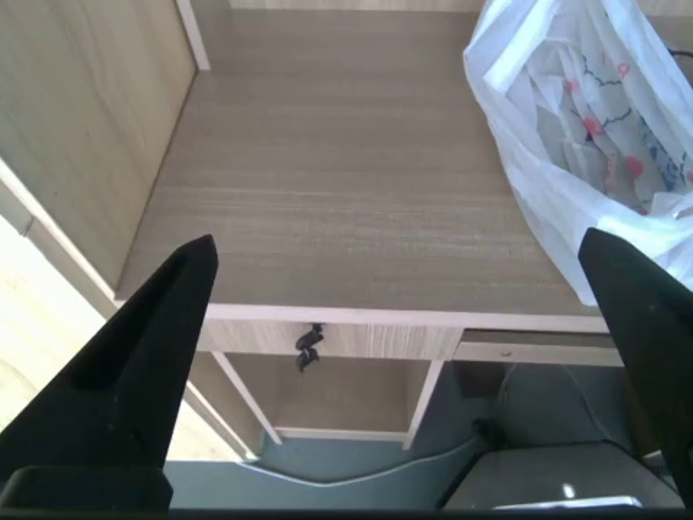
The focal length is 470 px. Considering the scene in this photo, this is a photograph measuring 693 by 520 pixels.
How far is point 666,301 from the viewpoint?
0.306 ft

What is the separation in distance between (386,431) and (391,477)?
5.44 inches

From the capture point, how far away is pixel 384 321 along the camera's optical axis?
0.421 meters

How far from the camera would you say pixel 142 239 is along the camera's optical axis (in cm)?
45.6

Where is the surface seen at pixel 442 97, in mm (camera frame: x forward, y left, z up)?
(572, -116, 194)

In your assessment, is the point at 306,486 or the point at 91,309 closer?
the point at 91,309

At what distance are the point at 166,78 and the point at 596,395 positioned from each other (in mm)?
1075

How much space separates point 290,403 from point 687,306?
92.8 centimetres

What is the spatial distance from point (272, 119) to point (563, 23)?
0.348m

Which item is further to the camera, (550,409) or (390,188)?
(550,409)

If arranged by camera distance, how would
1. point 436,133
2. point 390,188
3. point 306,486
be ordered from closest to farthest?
point 390,188 → point 436,133 → point 306,486

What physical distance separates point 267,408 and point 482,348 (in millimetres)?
496

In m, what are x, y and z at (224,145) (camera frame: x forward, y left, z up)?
(0.527, 0.133, 0.125)

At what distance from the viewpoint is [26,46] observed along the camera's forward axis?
1.017ft

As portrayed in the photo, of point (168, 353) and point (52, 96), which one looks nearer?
point (168, 353)

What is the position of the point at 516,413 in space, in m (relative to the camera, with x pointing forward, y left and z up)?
(1.058, -0.383, -0.346)

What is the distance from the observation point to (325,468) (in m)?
1.012

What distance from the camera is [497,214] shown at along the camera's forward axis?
18.49 inches

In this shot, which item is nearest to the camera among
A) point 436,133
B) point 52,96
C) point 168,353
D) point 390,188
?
point 168,353

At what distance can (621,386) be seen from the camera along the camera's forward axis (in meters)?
1.092

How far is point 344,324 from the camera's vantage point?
0.459 m

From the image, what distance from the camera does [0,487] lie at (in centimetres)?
6.6

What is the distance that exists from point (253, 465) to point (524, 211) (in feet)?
2.731
